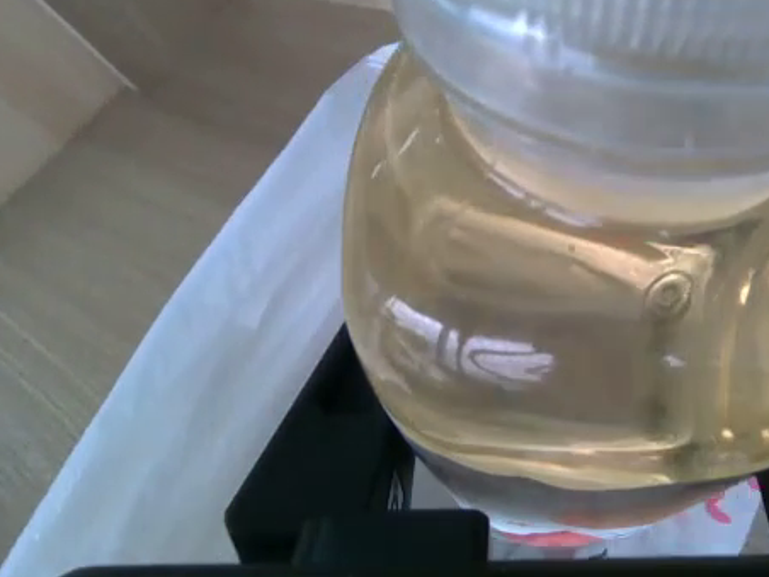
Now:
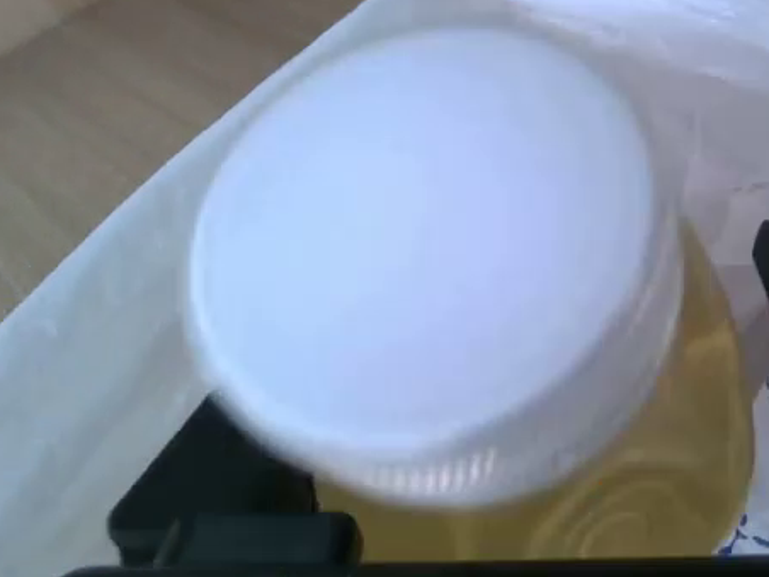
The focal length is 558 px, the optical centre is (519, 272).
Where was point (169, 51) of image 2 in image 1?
[159, 157]
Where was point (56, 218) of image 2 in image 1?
[98, 320]
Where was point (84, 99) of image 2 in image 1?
[97, 213]
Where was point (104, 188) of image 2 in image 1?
[131, 287]
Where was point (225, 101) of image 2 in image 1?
[215, 194]
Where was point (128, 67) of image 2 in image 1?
[128, 177]
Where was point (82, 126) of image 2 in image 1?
[101, 237]
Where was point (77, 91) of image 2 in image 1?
[90, 206]
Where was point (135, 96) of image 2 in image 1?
[139, 202]
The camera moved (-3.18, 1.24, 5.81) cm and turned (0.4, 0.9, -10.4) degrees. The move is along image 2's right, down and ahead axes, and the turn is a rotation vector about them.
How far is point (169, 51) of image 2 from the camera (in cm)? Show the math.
Match in image 1: (159, 157)
Lens distortion: small
Corrected for the turn = (159, 157) rotated by (-0.4, -0.9, 10.4) degrees = (174, 96)
Shift in y = 96 - 51 = 45 px
Pixels from centre = 96 - 272 = -176 px
Depth = (focal length * move down - pixels from centre * move ahead) / shift = (558 * 1.24 - (-176) * 5.81) / 45 = (691.92 - (-1022.56)) / 45 = 1714.48 / 45 = 38.1 cm
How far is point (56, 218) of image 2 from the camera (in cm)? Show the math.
Match in image 1: (98, 320)
Lens distortion: small
Corrected for the turn = (98, 320) rotated by (-0.4, -0.9, 10.4) degrees = (82, 246)
Shift in y = 246 - 218 = 28 px
Pixels from centre = 246 - 272 = -26 px
Depth = (focal length * move down - pixels from centre * move ahead) / shift = (558 * 1.24 - (-26) * 5.81) / 28 = (691.92 - (-151.06)) / 28 = 842.98 / 28 = 30.1 cm
